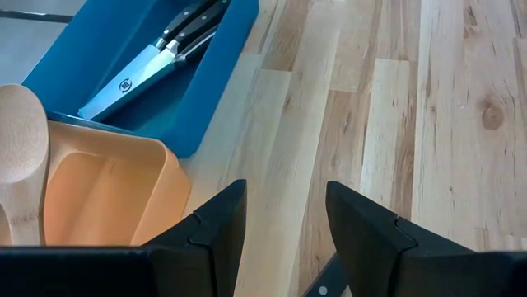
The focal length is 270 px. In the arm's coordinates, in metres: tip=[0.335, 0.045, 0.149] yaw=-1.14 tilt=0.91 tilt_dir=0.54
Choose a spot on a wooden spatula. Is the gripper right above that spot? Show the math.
Wooden spatula: pixel (25, 135)
Going straight down, the gripper lands at: (301, 258)
Error right in the image: about -0.230 m
Error up in the image: about 0.093 m
Image right, in the arm's axes = (cos(yaw), sin(yaw)) = (cos(-1.14), sin(-1.14)) = (0.418, -0.909)
Image up, in the arm's axes = (-sin(yaw), cos(yaw)) = (0.909, 0.418)
Move = error right * image right + error up * image up = -0.230 * (0.418, -0.909) + 0.093 * (0.909, 0.418) = (-0.012, 0.248) m
Goal = tip + move = (0.335, 0.045) + (-0.012, 0.248) = (0.323, 0.293) m
Length of the move = sqrt((-0.012)^2 + 0.248^2) = 0.248 m
Lined up (within 0.02 m)? 0.248 >= 0.02, so no
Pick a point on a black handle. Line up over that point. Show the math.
Black handle: pixel (209, 19)
Going straight down, the gripper lands at: (301, 258)
Error right in the image: about -0.095 m
Error up in the image: about 0.281 m
Image right, in the arm's axes = (cos(yaw), sin(yaw)) = (cos(-1.14), sin(-1.14)) = (0.418, -0.909)
Image up, in the arm's axes = (-sin(yaw), cos(yaw)) = (0.909, 0.418)
Move = error right * image right + error up * image up = -0.095 * (0.418, -0.909) + 0.281 * (0.909, 0.418) = (0.216, 0.204) m
Goal = tip + move = (0.335, 0.045) + (0.216, 0.204) = (0.551, 0.249) m
Length of the move = sqrt(0.216^2 + 0.204^2) = 0.297 m
Lined up before moving (within 0.02 m)? 0.297 >= 0.02, so no
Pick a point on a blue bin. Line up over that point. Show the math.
Blue bin: pixel (114, 25)
Going straight down, the gripper lands at: (301, 258)
Error right in the image: about -0.229 m
Error up in the image: about 0.291 m
Image right, in the arm's axes = (cos(yaw), sin(yaw)) = (cos(-1.14), sin(-1.14)) = (0.418, -0.909)
Image up, in the arm's axes = (-sin(yaw), cos(yaw)) = (0.909, 0.418)
Move = error right * image right + error up * image up = -0.229 * (0.418, -0.909) + 0.291 * (0.909, 0.418) = (0.169, 0.330) m
Goal = tip + move = (0.335, 0.045) + (0.169, 0.330) = (0.504, 0.375) m
Length of the move = sqrt(0.169^2 + 0.330^2) = 0.371 m
Lined up before moving (within 0.02 m)? 0.371 >= 0.02, so no
